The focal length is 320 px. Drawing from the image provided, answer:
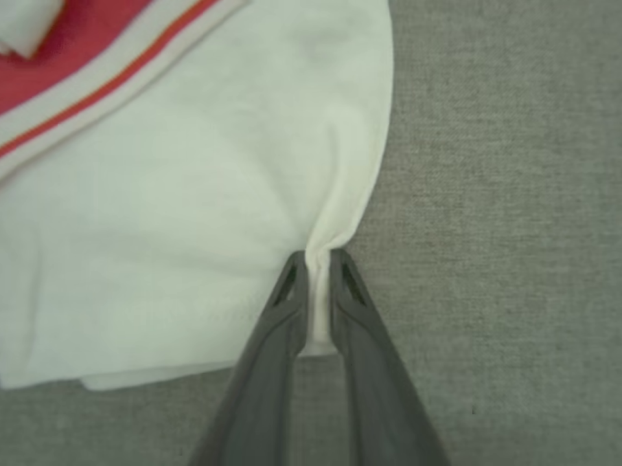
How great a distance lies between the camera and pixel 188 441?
0.090 meters

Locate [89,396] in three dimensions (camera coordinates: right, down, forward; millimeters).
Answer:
(-65, 48, 90)

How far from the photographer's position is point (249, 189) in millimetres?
93

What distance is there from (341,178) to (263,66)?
0.136ft

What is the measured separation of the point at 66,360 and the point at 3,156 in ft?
0.198

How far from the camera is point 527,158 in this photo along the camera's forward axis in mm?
100

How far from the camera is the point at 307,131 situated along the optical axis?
0.314 ft

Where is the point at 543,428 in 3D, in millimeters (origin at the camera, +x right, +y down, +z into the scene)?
(67, 57, 90)

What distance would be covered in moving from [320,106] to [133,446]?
0.114m

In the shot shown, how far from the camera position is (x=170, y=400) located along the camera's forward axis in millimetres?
90

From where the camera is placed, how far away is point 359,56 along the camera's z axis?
0.320ft

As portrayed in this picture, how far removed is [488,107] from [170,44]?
0.329ft

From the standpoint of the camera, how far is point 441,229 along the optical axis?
0.096 m

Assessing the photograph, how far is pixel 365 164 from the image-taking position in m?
0.096

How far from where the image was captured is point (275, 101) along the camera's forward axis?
3.77 inches

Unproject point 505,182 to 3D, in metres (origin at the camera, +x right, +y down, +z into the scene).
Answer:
(0.060, -0.016, 0.099)

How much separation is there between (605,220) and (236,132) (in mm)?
117

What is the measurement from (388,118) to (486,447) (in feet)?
0.330
